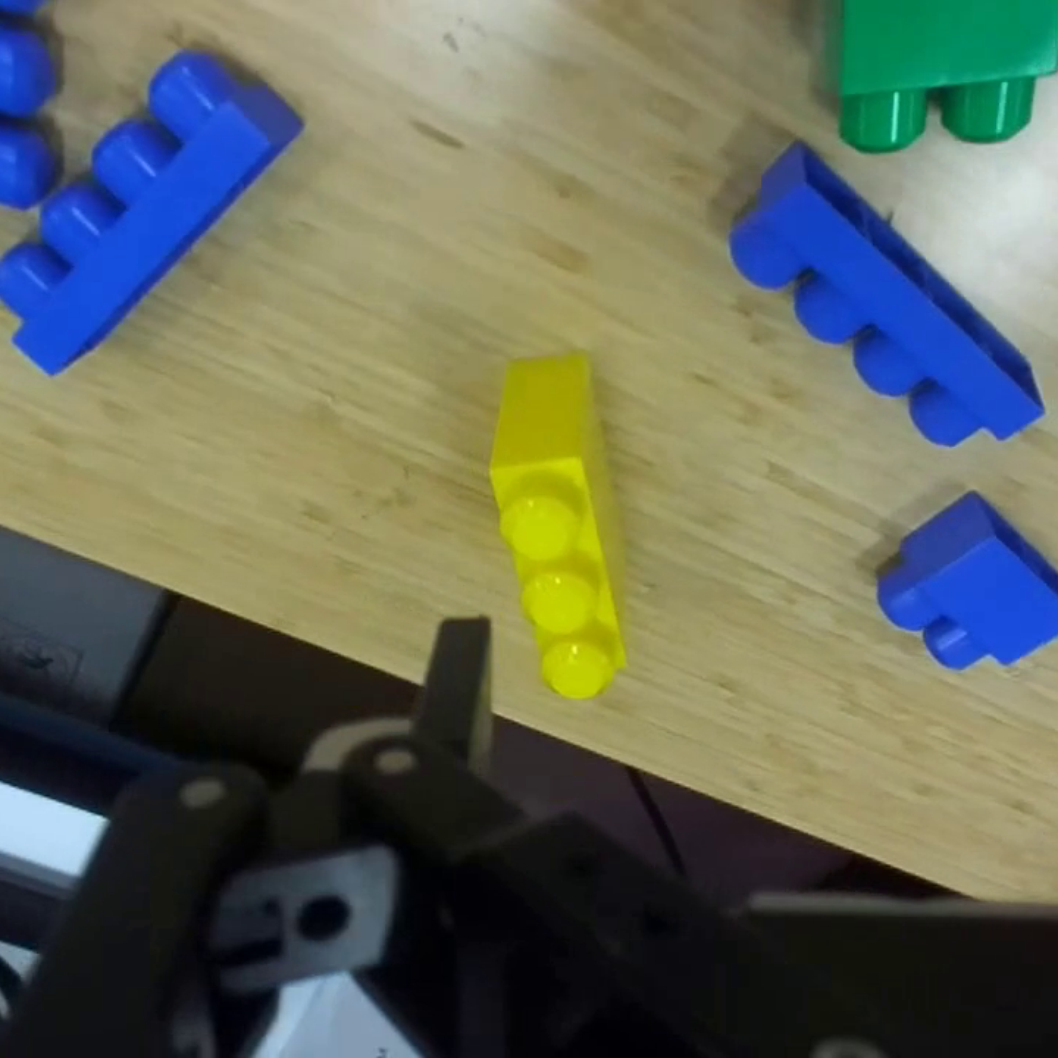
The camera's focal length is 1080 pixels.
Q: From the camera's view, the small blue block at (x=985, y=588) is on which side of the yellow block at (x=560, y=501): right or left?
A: right
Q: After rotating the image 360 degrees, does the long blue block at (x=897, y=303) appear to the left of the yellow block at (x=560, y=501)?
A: no
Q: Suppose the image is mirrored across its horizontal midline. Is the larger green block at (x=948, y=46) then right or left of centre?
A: right
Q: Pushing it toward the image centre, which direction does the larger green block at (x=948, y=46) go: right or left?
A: left
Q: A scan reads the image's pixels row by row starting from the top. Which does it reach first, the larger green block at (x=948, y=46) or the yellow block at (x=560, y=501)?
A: the larger green block
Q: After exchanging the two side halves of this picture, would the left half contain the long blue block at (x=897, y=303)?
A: yes
